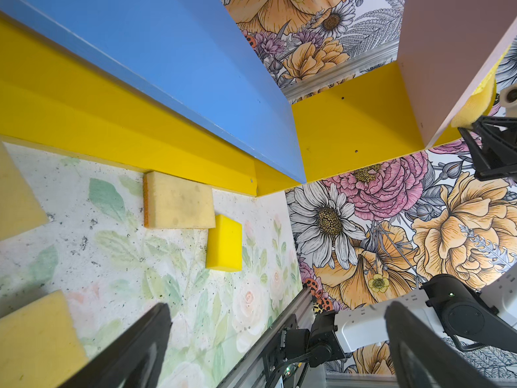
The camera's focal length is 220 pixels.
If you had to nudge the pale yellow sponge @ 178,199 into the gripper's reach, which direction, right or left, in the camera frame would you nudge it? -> Right.
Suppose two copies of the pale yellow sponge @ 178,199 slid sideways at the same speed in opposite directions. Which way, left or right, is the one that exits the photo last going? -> Right.
